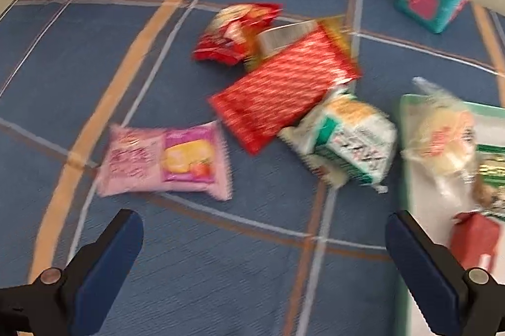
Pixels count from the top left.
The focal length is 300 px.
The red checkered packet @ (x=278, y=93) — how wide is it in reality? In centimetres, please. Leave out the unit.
5.4
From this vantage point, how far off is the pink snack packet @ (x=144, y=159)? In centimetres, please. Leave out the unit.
21.5
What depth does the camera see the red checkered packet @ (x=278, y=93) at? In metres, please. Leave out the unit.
0.246
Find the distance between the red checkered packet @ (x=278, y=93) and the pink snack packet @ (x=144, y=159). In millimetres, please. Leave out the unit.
119
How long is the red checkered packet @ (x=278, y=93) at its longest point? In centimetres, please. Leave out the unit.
11.7
